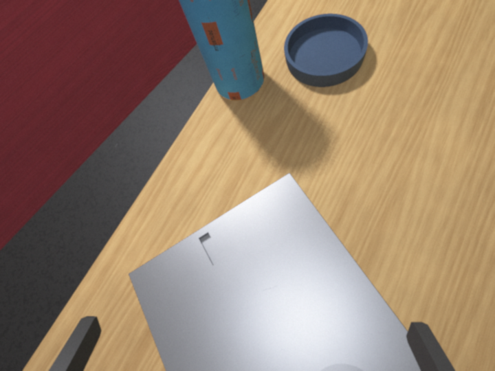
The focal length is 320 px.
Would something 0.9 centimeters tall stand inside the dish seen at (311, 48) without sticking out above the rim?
yep
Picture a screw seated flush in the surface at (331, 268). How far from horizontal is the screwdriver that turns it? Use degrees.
90°
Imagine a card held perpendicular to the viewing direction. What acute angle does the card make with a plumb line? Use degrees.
65°
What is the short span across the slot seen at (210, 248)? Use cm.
0.9 centimeters
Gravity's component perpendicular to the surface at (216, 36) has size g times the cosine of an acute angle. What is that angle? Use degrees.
90°
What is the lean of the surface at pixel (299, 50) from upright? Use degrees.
90°
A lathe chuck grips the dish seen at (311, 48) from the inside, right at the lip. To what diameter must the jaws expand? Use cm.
7.4 centimeters
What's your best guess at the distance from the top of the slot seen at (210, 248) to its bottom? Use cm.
0.4 centimeters
